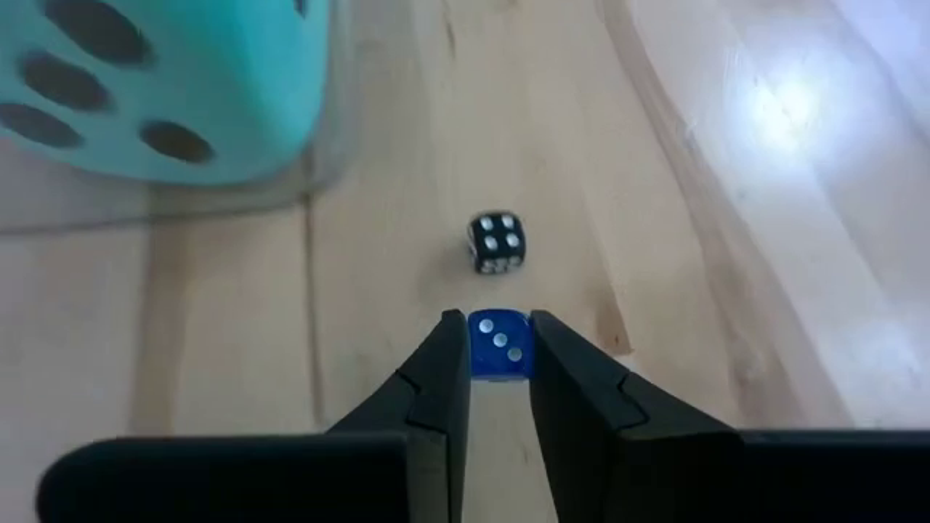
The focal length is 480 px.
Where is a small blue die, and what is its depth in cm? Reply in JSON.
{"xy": [499, 326], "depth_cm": 10.1}
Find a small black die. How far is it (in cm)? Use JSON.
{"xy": [496, 227], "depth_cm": 12.8}
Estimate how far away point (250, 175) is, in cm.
13.3
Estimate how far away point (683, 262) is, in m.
0.146
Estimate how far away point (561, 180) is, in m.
0.154
